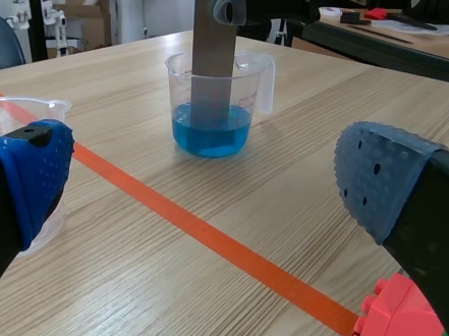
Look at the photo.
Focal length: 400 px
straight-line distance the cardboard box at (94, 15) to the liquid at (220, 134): 238cm.
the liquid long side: 7cm.
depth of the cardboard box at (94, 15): 255cm.
